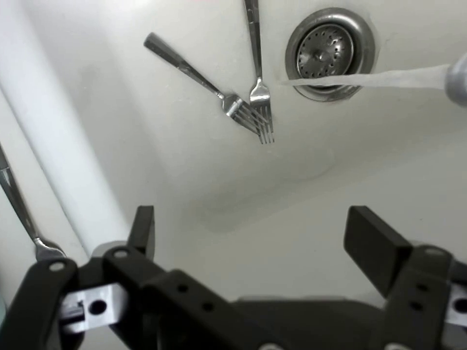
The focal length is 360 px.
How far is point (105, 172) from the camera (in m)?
0.300
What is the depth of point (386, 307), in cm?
8.3
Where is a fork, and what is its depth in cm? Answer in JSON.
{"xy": [239, 111], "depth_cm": 46.6}
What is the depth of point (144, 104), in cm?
45.1
